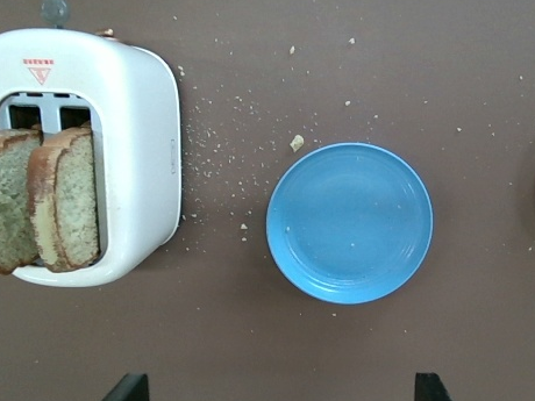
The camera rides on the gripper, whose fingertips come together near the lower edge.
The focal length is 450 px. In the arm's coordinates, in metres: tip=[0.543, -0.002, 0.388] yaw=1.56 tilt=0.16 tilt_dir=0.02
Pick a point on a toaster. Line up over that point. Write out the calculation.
Toaster: at (54, 79)
Spot straight below the gripper: (301, 185)
Error right in the image ≈ -0.194 m
Error up in the image ≈ 0.121 m
Image right, in the arm's axes = (cos(yaw), sin(yaw)) = (cos(1.56), sin(1.56)) = (0.011, 1.000)
Image up, in the arm's axes = (-sin(yaw), cos(yaw)) = (-1.000, 0.011)
Move = error right × image right + error up × image up = -0.194 × (0.011, 1.000) + 0.121 × (-1.000, 0.011) = (-0.123, -0.193) m
Goal = tip + move = (0.543, -0.002) + (-0.123, -0.193) = (0.420, -0.195) m
Distance to move = √((-0.123)² + (-0.193)²) = 0.229 m
Lined up before the move (within 0.02 m)? 0.229 ≥ 0.02, so no
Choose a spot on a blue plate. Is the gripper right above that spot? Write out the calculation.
Blue plate: at (350, 208)
Spot straight below the gripper: (301, 185)
Error right in the image ≈ 0.059 m
Error up in the image ≈ -0.030 m
Image right, in the arm's axes = (cos(yaw), sin(yaw)) = (cos(1.56), sin(1.56)) = (0.011, 1.000)
Image up, in the arm's axes = (-sin(yaw), cos(yaw)) = (-1.000, 0.011)
Move = error right × image right + error up × image up = 0.059 × (0.011, 1.000) + (-0.030) × (-1.000, 0.011) = (0.031, 0.059) m
Goal = tip + move = (0.543, -0.002) + (0.031, 0.059) = (0.574, 0.057) m
Distance to move = √(0.031² + 0.059²) = 0.067 m
Lined up (within 0.02 m)? 0.067 ≥ 0.02, so no
